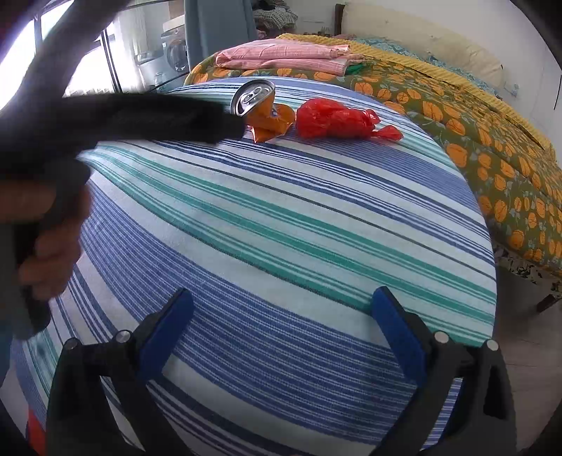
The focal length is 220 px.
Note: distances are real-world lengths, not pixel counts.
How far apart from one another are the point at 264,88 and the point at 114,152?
234 millimetres

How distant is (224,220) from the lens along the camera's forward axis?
0.146m

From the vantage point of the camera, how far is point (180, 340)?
0.097 meters

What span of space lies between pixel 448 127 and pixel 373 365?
0.447 m

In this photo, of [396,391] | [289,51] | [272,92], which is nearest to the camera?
[396,391]

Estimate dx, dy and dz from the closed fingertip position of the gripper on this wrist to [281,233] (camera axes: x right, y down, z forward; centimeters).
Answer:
(0.0, -3.6, 0.9)

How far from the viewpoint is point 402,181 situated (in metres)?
0.171

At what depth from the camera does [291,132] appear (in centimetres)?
21.9

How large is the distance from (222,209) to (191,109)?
0.302ft

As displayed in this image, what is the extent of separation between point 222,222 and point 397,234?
0.123 metres

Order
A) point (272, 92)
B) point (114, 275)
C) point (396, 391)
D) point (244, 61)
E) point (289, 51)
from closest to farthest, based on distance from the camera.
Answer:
point (396, 391), point (114, 275), point (272, 92), point (289, 51), point (244, 61)

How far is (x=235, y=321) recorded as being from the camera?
105mm

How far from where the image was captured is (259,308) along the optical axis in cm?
10.9

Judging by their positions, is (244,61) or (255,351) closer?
(255,351)

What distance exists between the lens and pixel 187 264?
12.6cm

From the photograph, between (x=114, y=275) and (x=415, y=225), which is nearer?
(x=114, y=275)

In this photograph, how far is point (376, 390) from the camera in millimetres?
79

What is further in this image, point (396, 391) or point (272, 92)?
point (272, 92)

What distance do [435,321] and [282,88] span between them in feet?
1.321

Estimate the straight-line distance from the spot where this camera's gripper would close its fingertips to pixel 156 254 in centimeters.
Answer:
8.8

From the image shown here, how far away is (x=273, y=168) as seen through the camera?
0.589 feet

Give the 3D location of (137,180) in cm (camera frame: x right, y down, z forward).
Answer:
(-14.6, -5.2, 18.0)

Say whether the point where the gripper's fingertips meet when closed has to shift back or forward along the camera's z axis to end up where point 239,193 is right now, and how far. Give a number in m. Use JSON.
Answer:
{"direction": "forward", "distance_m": 0.032}

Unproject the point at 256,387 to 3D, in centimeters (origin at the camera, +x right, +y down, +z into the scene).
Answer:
(-1.2, 7.5, 8.4)

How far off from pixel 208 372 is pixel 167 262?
0.244ft

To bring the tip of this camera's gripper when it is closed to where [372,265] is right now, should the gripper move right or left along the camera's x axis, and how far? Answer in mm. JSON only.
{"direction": "right", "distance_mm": 55}

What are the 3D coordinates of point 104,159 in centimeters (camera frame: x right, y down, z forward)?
(-25.2, -10.4, 21.9)
